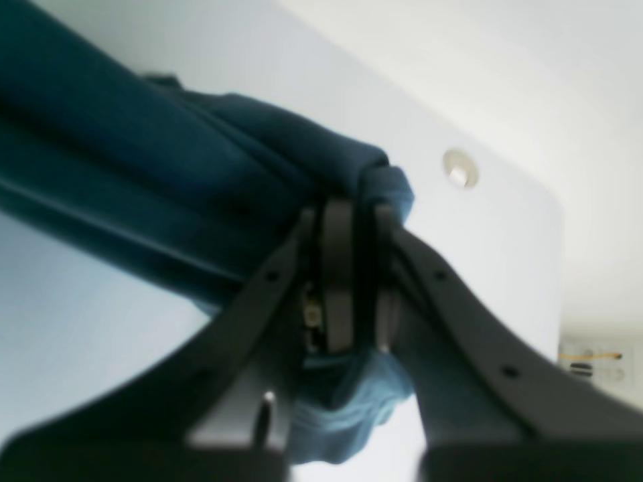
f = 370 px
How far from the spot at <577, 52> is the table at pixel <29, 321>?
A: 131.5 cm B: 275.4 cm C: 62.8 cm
C
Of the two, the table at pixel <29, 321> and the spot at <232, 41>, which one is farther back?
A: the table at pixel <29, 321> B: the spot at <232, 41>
B
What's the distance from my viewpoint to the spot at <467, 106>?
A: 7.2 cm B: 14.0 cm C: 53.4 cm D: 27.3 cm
C
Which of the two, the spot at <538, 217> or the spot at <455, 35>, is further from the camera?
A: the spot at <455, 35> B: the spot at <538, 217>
B
